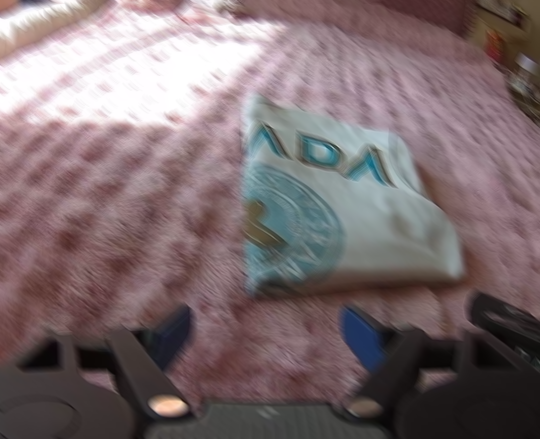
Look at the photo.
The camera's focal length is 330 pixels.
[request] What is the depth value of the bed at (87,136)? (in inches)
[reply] 18.4
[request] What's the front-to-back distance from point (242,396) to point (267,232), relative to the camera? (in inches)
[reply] 3.6
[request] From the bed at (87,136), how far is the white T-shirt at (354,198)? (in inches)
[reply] 16.4
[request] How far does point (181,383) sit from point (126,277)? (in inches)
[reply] 4.7
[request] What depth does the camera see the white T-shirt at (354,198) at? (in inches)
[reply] 15.3
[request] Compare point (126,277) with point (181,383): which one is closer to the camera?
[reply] point (181,383)
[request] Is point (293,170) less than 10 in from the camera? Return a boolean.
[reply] false
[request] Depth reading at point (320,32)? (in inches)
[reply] 50.8
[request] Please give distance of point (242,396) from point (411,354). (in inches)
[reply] 7.6
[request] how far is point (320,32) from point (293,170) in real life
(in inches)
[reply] 46.8
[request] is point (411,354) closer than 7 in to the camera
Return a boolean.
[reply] true
